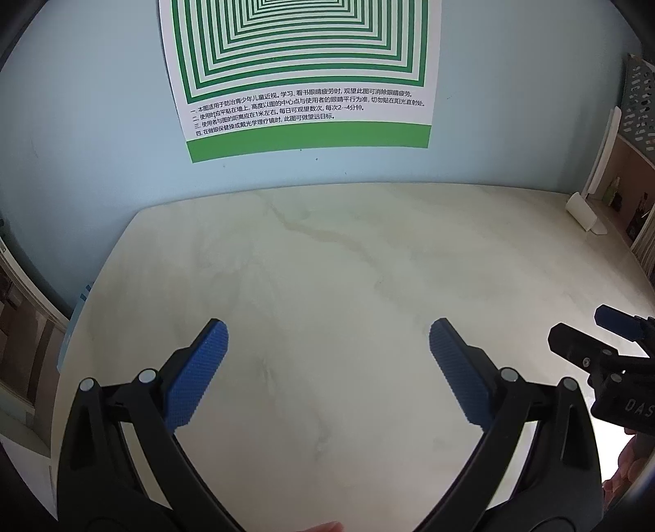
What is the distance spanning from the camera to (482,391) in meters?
0.068

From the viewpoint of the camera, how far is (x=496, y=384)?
65 mm

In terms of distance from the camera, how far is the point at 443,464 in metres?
0.204

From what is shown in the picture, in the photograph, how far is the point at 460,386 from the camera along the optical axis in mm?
82

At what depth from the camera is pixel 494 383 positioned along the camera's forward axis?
0.065 meters

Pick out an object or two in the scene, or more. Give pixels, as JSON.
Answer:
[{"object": "pale marble table", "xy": [328, 254]}, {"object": "green-and-white eye-chart poster", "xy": [303, 74]}]

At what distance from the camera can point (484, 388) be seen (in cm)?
6.7
